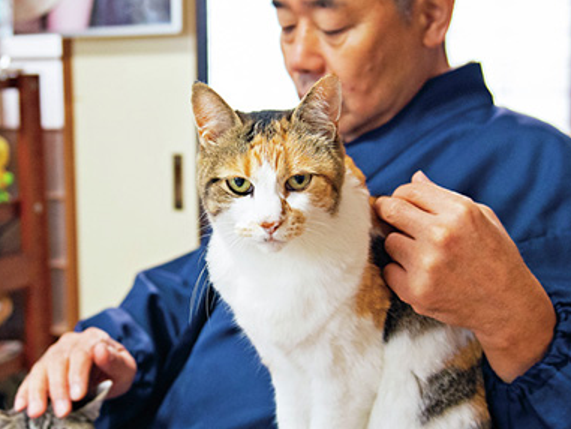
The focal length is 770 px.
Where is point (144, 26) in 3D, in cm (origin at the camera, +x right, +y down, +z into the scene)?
(-42, -56, 231)

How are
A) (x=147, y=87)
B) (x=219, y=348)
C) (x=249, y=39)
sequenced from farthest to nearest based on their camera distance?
1. (x=249, y=39)
2. (x=147, y=87)
3. (x=219, y=348)

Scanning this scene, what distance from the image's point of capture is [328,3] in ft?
3.53

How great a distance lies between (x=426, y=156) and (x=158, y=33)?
1.42 meters

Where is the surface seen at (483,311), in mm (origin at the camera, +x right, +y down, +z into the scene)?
(193, 95, 762)

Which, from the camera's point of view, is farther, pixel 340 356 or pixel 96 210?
pixel 96 210

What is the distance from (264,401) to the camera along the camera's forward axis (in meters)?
1.08

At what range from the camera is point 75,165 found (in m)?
2.49

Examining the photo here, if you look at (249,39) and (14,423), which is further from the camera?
(249,39)

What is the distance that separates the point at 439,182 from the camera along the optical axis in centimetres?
106

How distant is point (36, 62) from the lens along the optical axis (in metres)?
2.52

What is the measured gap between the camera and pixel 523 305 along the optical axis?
77 centimetres

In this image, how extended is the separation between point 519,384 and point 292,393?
0.78ft

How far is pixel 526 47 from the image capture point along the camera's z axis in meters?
4.60

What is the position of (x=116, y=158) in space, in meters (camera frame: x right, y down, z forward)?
(-0.54, -0.18, 2.43)

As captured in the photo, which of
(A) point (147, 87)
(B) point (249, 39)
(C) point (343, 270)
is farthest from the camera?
(B) point (249, 39)

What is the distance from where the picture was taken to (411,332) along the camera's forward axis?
32.2 inches

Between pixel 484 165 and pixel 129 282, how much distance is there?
1.63 m

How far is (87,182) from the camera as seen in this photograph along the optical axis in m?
2.49

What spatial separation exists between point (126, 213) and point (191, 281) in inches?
46.0

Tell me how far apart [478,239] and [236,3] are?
99.3 inches

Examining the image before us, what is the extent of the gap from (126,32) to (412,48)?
138 centimetres
